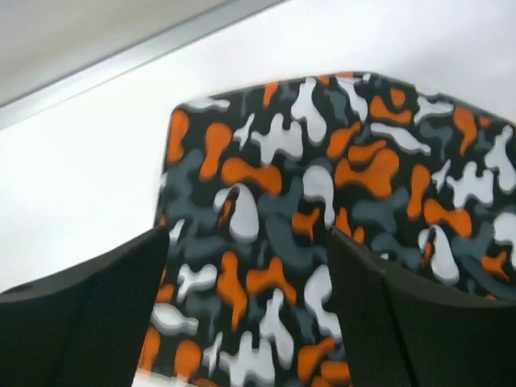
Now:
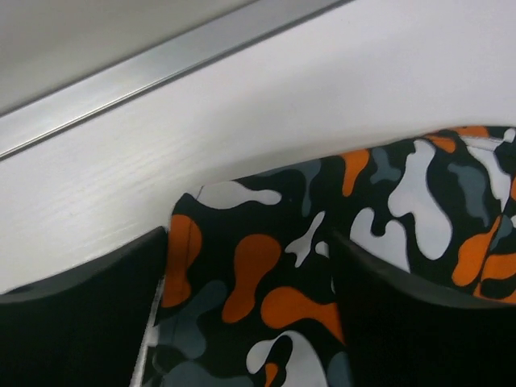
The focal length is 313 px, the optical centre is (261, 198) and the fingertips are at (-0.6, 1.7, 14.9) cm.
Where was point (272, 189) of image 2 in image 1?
[225, 99]
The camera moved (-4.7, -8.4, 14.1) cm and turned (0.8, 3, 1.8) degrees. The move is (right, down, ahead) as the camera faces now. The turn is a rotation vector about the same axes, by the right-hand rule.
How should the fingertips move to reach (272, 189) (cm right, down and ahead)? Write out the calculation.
In image 1: (225, 99)
Lens distortion: small
Without the rotation = (225, 99) rotated by (-0.8, -3, -1.8) degrees = (205, 104)
Parallax in y = 104 - 189 = -85 px
Pixels from centre = 104 - 198 = -94 px
Depth = (focal length * move down - pixels from centre * move ahead) / parallax = (313 * (-8.4) - (-94) * 14.1) / (-85) = (-2629.2 - (-1325.4)) / (-85) = -1303.8 / (-85) = 15.3 cm
Right of the camera = (x - centre x) * depth / focal length = (272 - 261) * 15.3 / 313 = 0.5 cm
Down from the camera = (y - centre y) * depth / focal length = (189 - 198) * 15.3 / 313 = -0.4 cm
From the fingertips = (right, down, depth) - fingertips = (0.5, -0.4, 15.3) - (-0.6, 1.7, 14.9) = (1.1, -2.1, 0.4) cm
Would closing now pinch that exact spot? no
